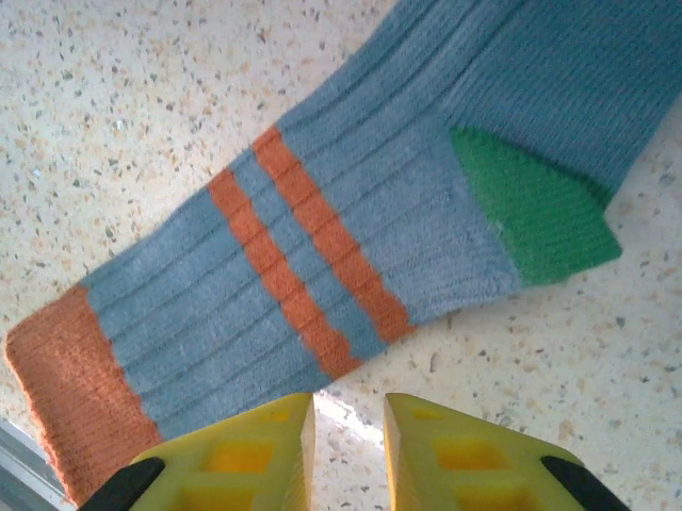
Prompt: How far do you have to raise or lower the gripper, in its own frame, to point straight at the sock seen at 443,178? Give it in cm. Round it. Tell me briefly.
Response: Shift 4 centimeters up.

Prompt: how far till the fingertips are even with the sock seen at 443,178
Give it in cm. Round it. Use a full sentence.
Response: To be level with the sock seen at 443,178, the gripper must still advance 4 centimeters.

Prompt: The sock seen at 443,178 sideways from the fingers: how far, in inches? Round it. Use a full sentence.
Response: The off-center distance of the sock seen at 443,178 from the gripper centerline is 1 inch to the right.

